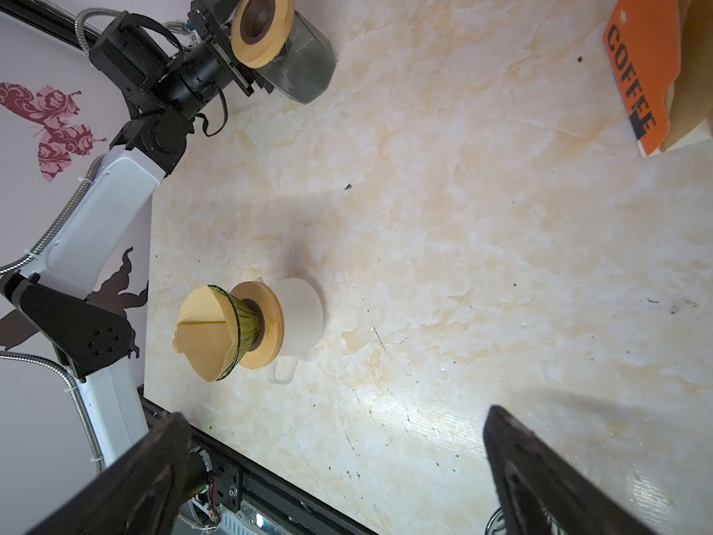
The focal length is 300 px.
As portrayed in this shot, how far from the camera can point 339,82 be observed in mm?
415

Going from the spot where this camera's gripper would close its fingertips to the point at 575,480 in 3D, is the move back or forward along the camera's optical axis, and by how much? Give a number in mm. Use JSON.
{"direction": "back", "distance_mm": 27}

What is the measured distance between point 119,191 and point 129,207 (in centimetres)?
2.1

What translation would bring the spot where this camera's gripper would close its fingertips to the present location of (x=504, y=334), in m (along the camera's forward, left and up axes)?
(0.224, -0.157, -0.017)

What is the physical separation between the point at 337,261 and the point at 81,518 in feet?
1.201

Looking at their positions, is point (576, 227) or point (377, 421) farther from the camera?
point (377, 421)

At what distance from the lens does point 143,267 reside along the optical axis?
0.715 meters

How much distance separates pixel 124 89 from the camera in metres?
0.356

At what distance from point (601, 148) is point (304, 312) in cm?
34.2

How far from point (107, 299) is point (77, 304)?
1.444 ft

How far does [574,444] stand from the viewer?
0.969 ft

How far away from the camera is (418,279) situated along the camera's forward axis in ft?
1.188

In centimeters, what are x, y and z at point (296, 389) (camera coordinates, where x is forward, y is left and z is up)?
(45.4, 9.3, -17.1)

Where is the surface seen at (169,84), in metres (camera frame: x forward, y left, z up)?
(0.381, 0.256, 0.233)

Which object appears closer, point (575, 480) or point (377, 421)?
point (575, 480)

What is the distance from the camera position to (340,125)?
41.4cm

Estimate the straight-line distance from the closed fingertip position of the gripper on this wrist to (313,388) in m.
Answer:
0.365

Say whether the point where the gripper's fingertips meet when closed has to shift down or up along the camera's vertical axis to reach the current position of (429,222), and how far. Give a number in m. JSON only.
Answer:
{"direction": "up", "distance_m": 0.096}

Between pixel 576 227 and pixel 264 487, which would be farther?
pixel 264 487

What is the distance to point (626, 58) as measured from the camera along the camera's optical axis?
0.252 meters

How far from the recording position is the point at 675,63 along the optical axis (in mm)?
202

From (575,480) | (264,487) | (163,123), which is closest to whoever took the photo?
(575,480)

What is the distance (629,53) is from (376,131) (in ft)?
0.777

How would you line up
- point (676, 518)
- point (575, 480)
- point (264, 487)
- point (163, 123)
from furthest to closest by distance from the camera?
point (264, 487)
point (163, 123)
point (676, 518)
point (575, 480)

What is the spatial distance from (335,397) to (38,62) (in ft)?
2.643

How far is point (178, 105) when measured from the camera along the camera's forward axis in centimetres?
39.3

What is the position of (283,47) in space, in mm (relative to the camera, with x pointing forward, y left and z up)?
(346, 89, 249)
